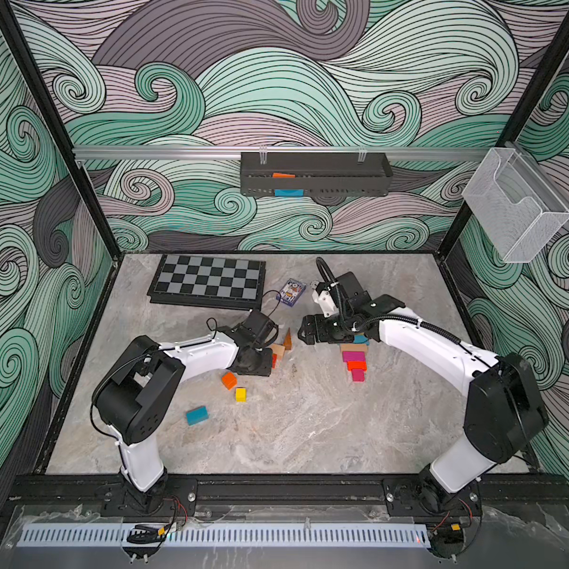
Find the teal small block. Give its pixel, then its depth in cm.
(199, 414), 86.8 cm
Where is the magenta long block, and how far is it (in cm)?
(346, 356), 96.3 cm
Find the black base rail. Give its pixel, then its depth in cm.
(104, 490), 76.2 cm
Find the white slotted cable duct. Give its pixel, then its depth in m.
(381, 535), 0.713 m
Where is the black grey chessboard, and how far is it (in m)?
(181, 279), 1.102 m
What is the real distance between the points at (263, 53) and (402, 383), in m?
0.893
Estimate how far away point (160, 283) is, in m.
1.101
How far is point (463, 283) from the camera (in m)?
1.157
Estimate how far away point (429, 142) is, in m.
0.965
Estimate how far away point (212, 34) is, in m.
0.777
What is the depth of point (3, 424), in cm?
74.0
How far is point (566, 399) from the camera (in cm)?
77.6
